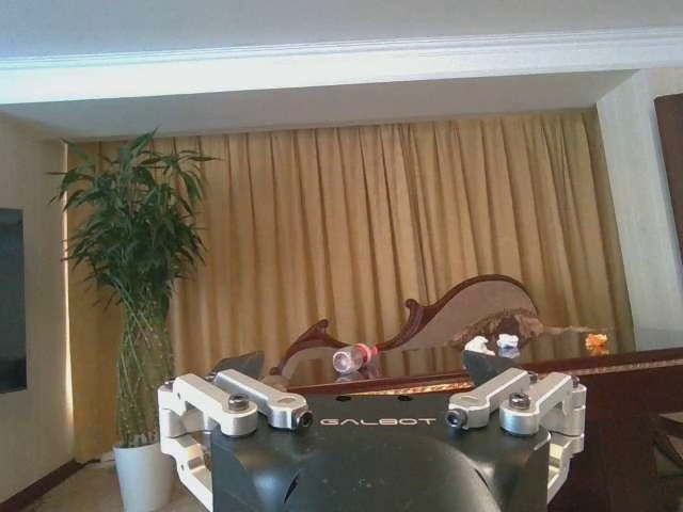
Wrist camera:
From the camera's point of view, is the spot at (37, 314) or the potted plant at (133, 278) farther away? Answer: The spot at (37, 314) is the farther one.
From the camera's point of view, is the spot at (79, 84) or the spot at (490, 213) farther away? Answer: The spot at (490, 213) is the farther one.
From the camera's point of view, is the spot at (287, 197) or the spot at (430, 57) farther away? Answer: The spot at (287, 197) is the farther one.
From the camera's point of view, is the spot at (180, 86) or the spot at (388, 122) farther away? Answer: The spot at (388, 122) is the farther one.
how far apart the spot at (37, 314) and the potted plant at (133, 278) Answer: About 0.91 m.
